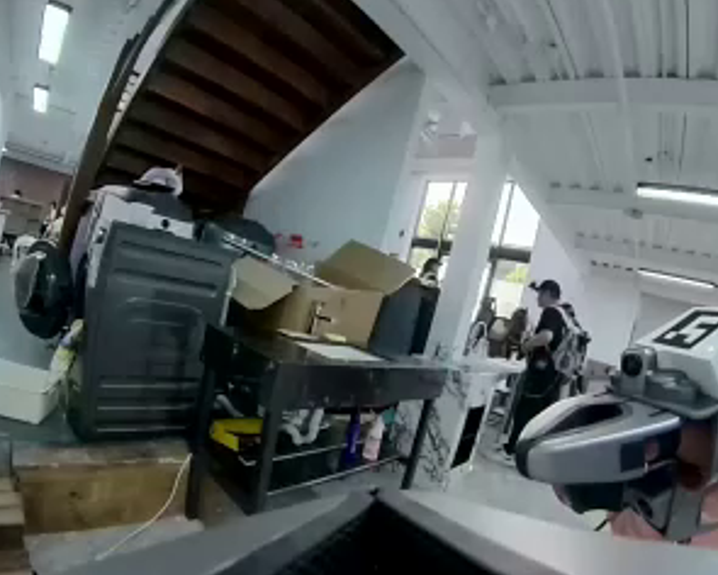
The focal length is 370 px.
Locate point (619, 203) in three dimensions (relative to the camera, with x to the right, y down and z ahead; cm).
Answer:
(266.5, -88.4, 326.7)

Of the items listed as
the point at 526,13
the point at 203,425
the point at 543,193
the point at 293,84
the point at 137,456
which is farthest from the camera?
the point at 543,193

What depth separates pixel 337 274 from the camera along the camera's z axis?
2.175 m

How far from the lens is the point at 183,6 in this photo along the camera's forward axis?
1.794m

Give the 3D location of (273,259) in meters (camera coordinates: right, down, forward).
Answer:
(-0.431, -0.143, 1.832)

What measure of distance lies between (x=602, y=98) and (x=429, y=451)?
8.391ft

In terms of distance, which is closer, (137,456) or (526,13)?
(137,456)

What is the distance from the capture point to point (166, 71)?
2148 mm

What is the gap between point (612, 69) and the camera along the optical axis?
1893 mm

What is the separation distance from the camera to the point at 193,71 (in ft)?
6.953

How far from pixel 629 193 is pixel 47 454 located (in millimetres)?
4703

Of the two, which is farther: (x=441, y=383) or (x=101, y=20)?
(x=101, y=20)

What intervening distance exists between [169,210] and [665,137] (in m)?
3.434

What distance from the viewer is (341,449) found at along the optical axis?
1.671 meters

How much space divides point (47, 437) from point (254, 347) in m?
0.934

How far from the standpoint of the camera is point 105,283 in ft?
3.848

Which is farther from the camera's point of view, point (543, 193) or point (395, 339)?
point (543, 193)

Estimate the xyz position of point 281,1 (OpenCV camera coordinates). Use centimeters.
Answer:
(-48.1, -176.8, 192.9)

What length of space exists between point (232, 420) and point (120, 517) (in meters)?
0.632

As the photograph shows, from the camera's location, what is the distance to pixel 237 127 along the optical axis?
2.650 metres

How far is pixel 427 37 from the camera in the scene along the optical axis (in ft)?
6.294

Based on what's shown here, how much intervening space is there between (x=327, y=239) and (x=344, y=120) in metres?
0.941

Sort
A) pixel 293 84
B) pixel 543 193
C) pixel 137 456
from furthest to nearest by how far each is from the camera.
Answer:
pixel 543 193 → pixel 293 84 → pixel 137 456
